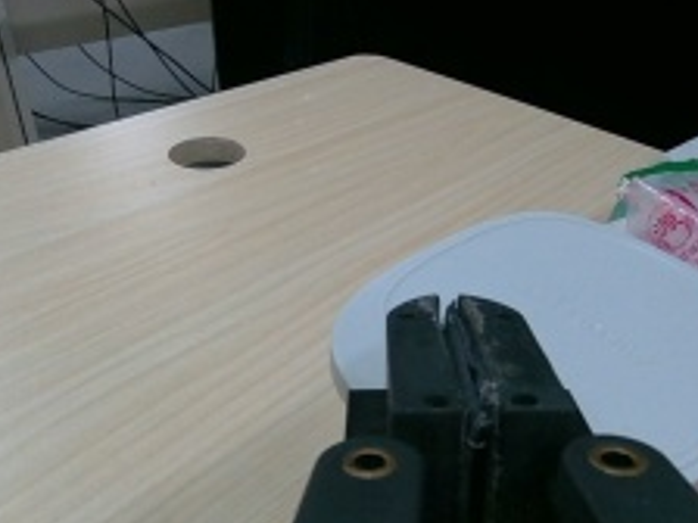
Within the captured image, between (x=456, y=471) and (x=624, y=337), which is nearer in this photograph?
(x=456, y=471)

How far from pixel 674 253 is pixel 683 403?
0.221 meters

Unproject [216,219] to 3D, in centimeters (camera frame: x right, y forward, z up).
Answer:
(-7.3, 38.7, 2.3)

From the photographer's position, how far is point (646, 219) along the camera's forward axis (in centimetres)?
31.3

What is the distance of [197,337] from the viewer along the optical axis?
0.985 ft

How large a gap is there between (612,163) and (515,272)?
0.376 meters

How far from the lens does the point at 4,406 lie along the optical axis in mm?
263

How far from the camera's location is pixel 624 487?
6.3 cm

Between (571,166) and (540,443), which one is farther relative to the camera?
(571,166)

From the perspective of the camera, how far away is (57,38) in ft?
5.204

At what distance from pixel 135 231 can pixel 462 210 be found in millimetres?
187

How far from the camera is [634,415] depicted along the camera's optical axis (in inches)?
3.84

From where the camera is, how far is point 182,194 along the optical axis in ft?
1.346

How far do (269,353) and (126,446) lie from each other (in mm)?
70

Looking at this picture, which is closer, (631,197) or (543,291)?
(543,291)

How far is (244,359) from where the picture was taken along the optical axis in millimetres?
289

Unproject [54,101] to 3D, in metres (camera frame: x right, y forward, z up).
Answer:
(-0.751, 1.820, 0.409)

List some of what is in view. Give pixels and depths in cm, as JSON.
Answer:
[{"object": "grey-white lid", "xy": [609, 347], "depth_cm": 11.6}]
